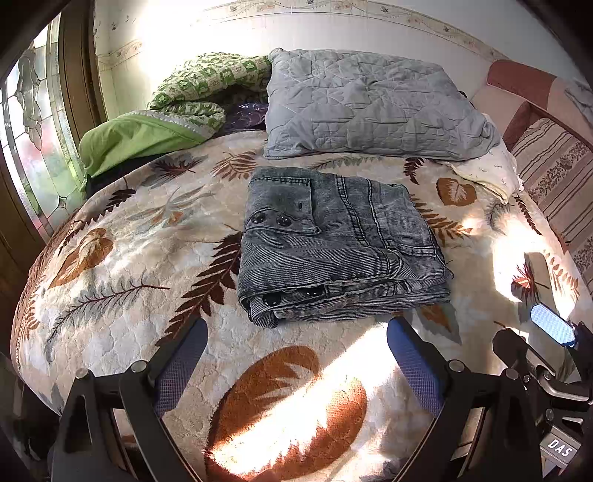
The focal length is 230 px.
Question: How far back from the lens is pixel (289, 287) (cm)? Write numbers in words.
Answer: Seventeen centimetres

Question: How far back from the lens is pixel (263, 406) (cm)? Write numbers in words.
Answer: Fifteen centimetres

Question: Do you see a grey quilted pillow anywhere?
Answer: Yes

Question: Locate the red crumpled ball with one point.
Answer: No red crumpled ball in this image

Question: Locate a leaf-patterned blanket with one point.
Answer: (130, 260)

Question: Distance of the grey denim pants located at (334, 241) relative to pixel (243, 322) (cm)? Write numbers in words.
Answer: Eleven centimetres

